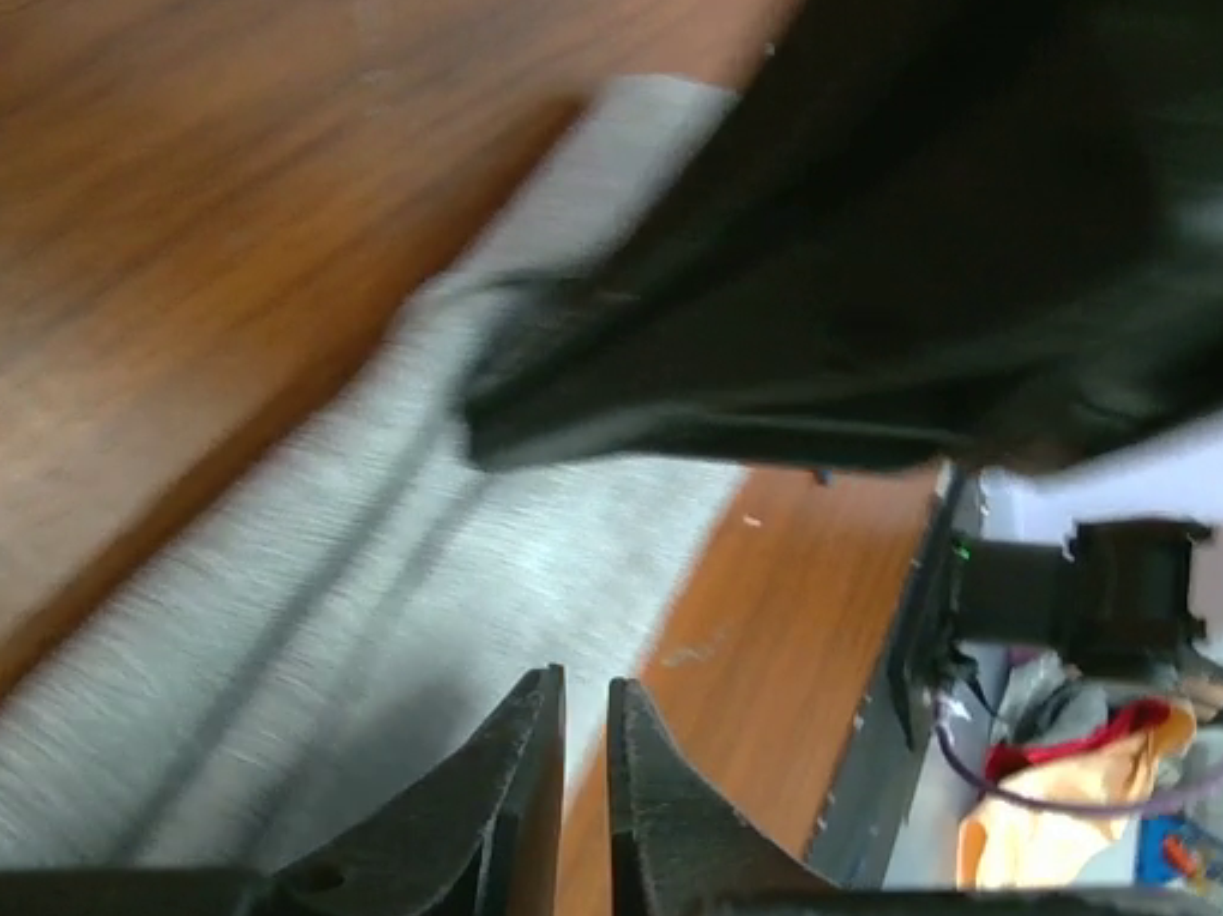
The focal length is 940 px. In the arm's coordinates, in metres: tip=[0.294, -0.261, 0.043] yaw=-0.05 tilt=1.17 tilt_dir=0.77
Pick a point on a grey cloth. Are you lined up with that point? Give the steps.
Grey cloth: at (406, 579)
Spot straight below the gripper: (485, 677)
Gap right in the image ≈ -0.016 m
Gap up in the image ≈ 0.018 m
Image right, in the arm's axes = (cos(yaw), sin(yaw)) = (cos(-0.05), sin(-0.05)) = (0.999, -0.050)
Image up, in the arm's axes = (-sin(yaw), cos(yaw)) = (0.050, 0.999)
Move = gap right × image right + gap up × image up = -0.016 × (0.999, -0.050) + 0.018 × (0.050, 0.999) = (-0.015, 0.019) m
Target = tip + move = (0.294, -0.261) + (-0.015, 0.019) = (0.279, -0.242) m
Distance to move = √((-0.015)² + 0.019²) = 0.024 m
Lined up (within 0.02 m)? 0.024 ≥ 0.02, so no
